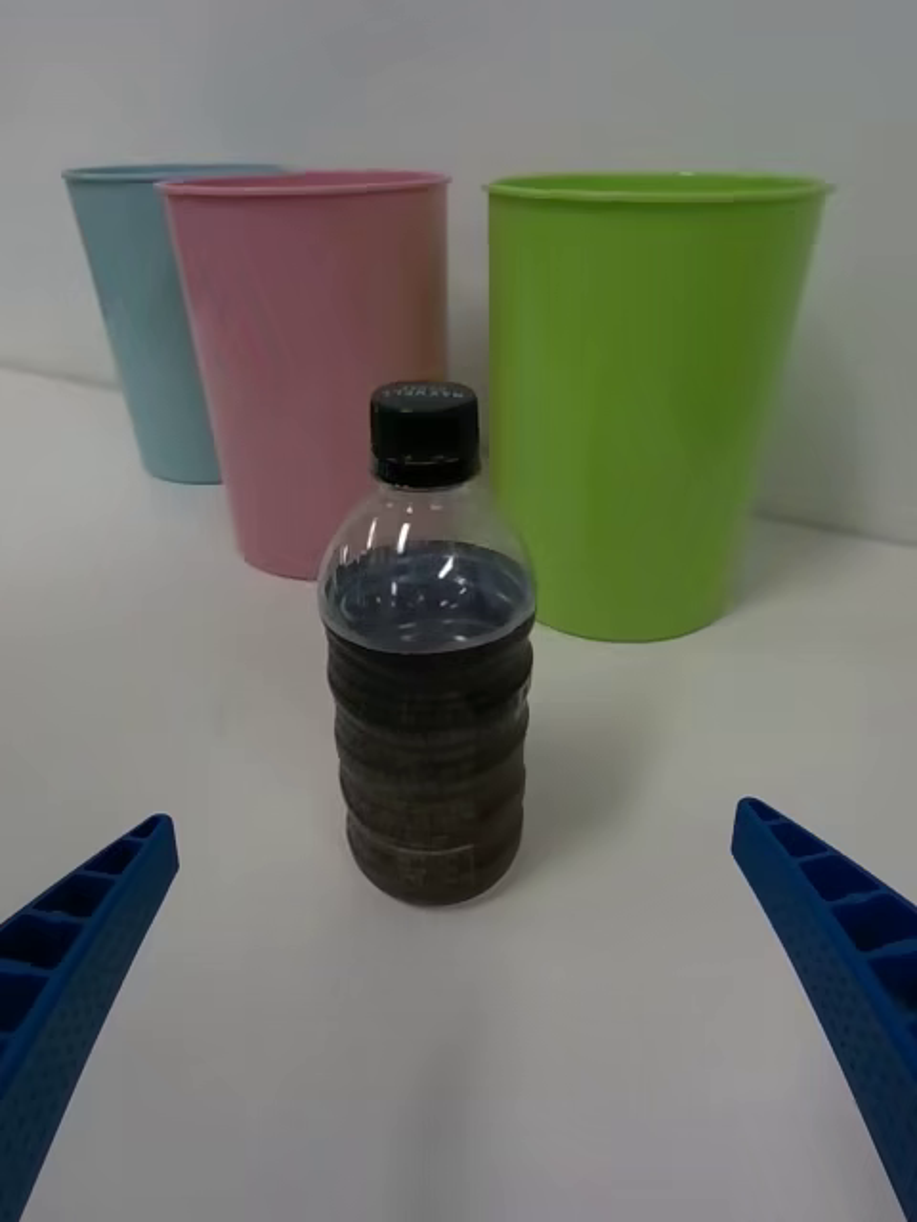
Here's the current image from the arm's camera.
true width of the bottle = 6.3 centimetres
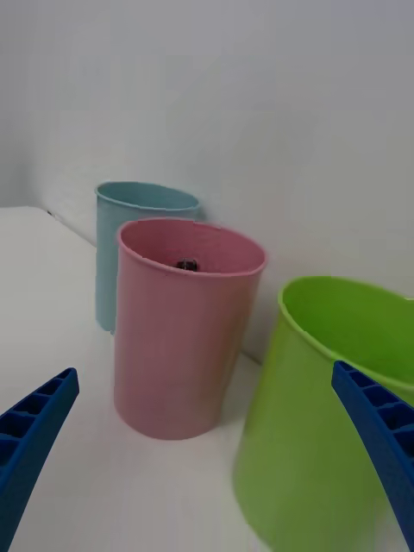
true width of the pink bin = 14.0 centimetres
